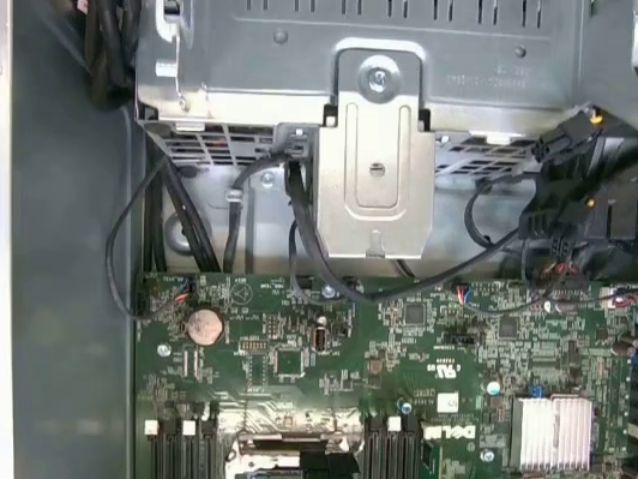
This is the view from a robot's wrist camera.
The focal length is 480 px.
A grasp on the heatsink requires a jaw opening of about 0.05 m.
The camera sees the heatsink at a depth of 0.28 m.
